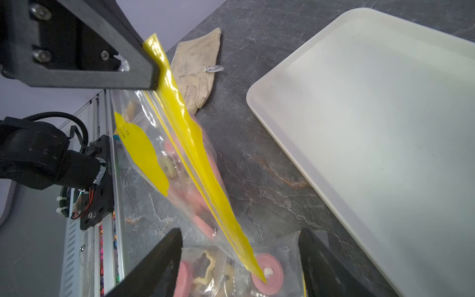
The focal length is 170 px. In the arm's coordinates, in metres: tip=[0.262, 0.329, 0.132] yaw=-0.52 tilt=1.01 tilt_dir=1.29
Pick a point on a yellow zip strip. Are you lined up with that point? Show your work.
Yellow zip strip: pixel (195, 154)
Where the gripper would land if it went straight down: (276, 241)
Offset right in the image ≈ -0.016 m
Offset up in the image ≈ 0.039 m
Image right, in the arm's axes = (cos(yaw), sin(yaw)) = (cos(-0.52), sin(-0.52)) = (0.868, -0.497)
Image up, in the arm's axes = (-sin(yaw), cos(yaw)) = (0.497, 0.868)
Move = offset right * image right + offset up * image up = -0.016 * (0.868, -0.497) + 0.039 * (0.497, 0.868) = (0.005, 0.042) m
New position = tip + move = (0.262, 0.329) + (0.005, 0.042) = (0.267, 0.371) m
Distance to move = sqrt(0.005^2 + 0.042^2) = 0.042 m
Lined up (within 0.02 m)? 0.042 >= 0.02, so no
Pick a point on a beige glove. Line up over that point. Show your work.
Beige glove: pixel (198, 67)
Where the gripper would land if it went straight down: (276, 241)
Offset right in the image ≈ -0.140 m
Offset up in the image ≈ 0.323 m
Image right, in the arm's axes = (cos(yaw), sin(yaw)) = (cos(-0.52), sin(-0.52)) = (0.868, -0.497)
Image up, in the arm's axes = (-sin(yaw), cos(yaw)) = (0.497, 0.868)
Move = offset right * image right + offset up * image up = -0.140 * (0.868, -0.497) + 0.323 * (0.497, 0.868) = (0.039, 0.350) m
New position = tip + move = (0.262, 0.329) + (0.039, 0.350) = (0.301, 0.679) m
Distance to move = sqrt(0.039^2 + 0.350^2) = 0.352 m
Lined up already (within 0.02 m)? 0.352 >= 0.02, so no
